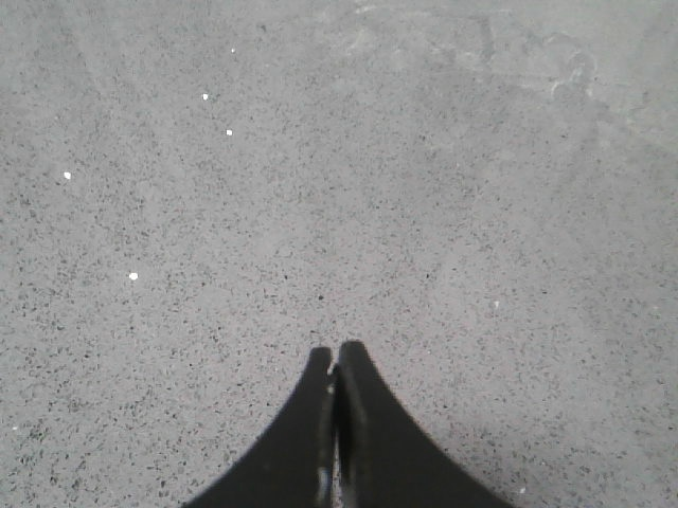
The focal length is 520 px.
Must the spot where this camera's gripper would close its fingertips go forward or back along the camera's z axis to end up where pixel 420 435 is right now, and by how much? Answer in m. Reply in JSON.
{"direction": "back", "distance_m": 0.040}

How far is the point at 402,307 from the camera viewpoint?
33.2cm

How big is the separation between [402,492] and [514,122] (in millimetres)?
440

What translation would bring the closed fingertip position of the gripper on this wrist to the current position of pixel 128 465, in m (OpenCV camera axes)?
(-0.107, 0.080, 0.148)

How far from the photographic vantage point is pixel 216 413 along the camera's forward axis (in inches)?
11.16

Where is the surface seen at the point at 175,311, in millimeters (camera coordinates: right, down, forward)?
(-97, 43, 318)

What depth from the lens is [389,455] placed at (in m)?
0.073

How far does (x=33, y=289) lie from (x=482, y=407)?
275 mm

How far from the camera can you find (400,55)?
1.657ft

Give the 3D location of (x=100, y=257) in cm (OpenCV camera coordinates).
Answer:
(-15.1, 1.0, 33.7)

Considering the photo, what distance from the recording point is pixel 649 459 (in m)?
0.288

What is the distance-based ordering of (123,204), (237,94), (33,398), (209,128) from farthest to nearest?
1. (237,94)
2. (209,128)
3. (123,204)
4. (33,398)

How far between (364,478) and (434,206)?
0.331 meters

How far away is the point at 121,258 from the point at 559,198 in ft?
1.051

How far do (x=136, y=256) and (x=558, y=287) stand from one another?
28.0 centimetres

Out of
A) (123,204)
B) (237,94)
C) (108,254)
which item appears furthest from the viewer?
(237,94)

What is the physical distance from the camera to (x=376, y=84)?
0.475m

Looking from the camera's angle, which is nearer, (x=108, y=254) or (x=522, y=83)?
(x=108, y=254)

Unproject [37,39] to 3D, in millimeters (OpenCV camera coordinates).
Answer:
(-268, -182, 473)

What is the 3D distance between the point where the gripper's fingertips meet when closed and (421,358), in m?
0.205

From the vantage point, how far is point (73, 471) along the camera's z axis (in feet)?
0.855

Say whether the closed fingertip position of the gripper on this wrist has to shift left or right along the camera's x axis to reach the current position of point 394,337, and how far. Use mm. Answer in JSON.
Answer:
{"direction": "right", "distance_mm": 33}

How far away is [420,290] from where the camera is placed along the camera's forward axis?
0.341 meters

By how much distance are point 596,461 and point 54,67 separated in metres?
0.497

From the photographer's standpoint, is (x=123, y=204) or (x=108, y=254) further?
(x=123, y=204)

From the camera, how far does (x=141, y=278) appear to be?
33.0 cm
